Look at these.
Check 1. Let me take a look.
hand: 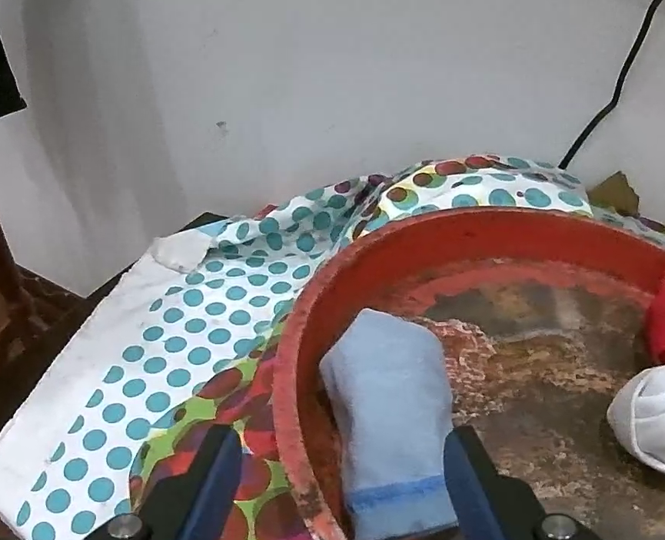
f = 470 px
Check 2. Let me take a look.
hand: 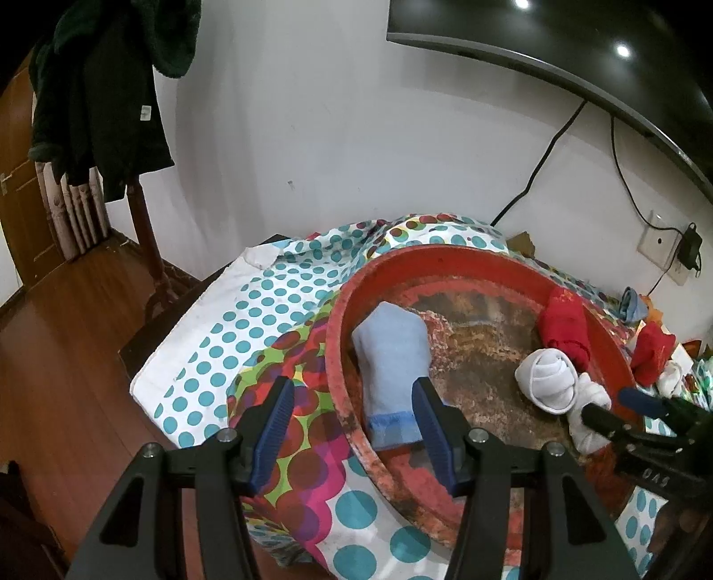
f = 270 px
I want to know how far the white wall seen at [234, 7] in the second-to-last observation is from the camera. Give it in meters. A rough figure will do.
0.53

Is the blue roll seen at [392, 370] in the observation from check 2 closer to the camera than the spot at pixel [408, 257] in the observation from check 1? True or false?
true

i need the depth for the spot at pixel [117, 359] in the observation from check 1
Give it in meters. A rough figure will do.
0.45

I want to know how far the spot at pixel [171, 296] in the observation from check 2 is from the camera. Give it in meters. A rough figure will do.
0.83

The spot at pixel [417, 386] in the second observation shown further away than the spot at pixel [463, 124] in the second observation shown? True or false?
false

